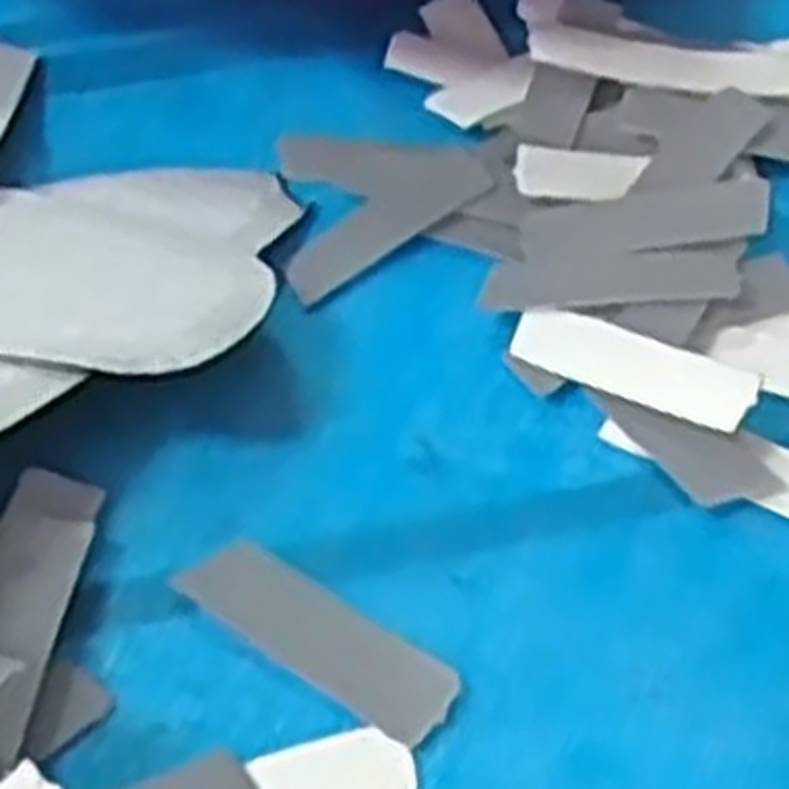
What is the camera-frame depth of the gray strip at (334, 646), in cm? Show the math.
Edges: (199, 563), (446, 720)
Real size across the view ≈ 4.4 cm
Size in pixels = sqrt((446 - 199)^2 + (720 - 563)^2) = 293 px
Focal length ≈ 1520 px
Depth = focal length * real size / size in pixels = 1520 * 4.4 / 293 = 22.8 cm
